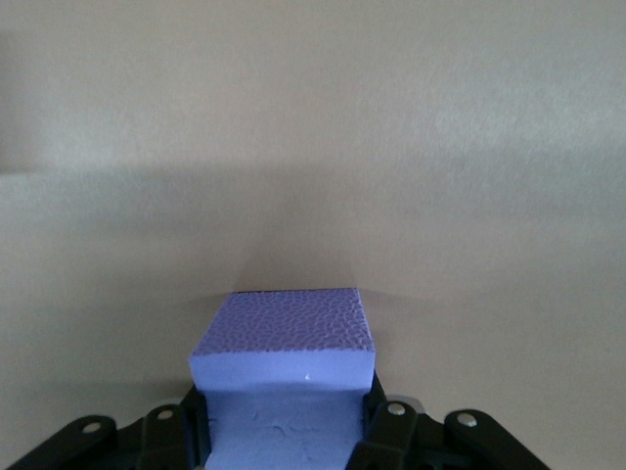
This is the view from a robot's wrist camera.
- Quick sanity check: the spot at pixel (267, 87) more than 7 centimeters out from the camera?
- Yes.
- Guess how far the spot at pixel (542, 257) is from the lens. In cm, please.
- That's 17.0 centimeters.
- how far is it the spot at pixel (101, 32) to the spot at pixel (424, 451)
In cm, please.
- About 20.0 centimeters apart.
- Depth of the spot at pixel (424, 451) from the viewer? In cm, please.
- It's roughly 10.3 centimeters from the lens.
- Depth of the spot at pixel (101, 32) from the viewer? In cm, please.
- Roughly 16.1 centimeters from the viewpoint.
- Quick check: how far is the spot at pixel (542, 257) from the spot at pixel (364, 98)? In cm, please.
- approx 10.7 centimeters
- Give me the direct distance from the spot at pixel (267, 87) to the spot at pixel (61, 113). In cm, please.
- 9.4 centimeters
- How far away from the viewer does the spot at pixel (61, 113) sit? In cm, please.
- It's roughly 16.9 centimeters from the lens.
